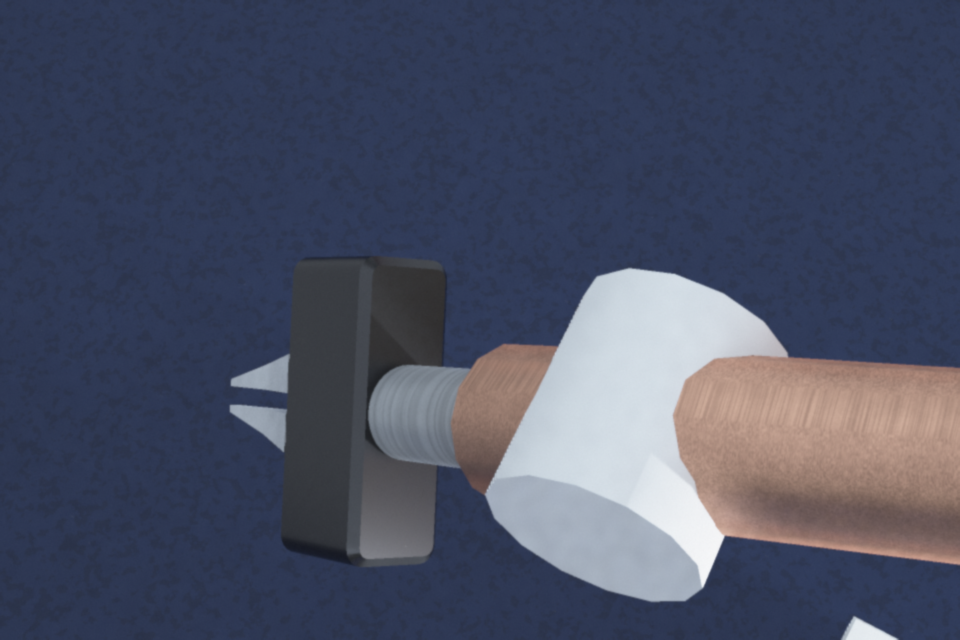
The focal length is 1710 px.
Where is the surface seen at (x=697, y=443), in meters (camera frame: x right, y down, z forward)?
(0.072, 0.041, 0.568)

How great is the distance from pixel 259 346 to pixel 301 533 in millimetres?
1339

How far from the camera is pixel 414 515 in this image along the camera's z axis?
2.392 ft

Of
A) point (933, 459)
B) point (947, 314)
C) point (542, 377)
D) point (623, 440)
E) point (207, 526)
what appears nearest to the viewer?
point (933, 459)

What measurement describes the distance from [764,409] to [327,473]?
23.2 centimetres

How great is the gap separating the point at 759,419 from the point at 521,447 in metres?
0.082

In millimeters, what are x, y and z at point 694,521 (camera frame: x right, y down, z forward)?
(71, 67, 570)

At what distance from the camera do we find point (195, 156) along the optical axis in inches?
86.44

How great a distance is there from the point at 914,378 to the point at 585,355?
0.369ft

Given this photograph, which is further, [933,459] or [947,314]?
[947,314]

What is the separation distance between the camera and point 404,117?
2.227 metres

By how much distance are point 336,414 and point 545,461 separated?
17.2 centimetres

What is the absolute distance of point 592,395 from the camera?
0.581 m

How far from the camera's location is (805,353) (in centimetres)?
206.3

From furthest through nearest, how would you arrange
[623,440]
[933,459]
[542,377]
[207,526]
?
[207,526], [542,377], [623,440], [933,459]

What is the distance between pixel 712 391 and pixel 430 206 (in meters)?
1.604

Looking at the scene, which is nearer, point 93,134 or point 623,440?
point 623,440

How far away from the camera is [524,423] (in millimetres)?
595

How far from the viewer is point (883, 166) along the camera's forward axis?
2.195 meters

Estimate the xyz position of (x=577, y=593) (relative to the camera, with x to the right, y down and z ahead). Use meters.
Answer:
(0.109, 0.305, 1.915)

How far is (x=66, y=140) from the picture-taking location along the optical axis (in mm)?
2206

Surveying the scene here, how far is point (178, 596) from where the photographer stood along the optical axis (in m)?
1.911
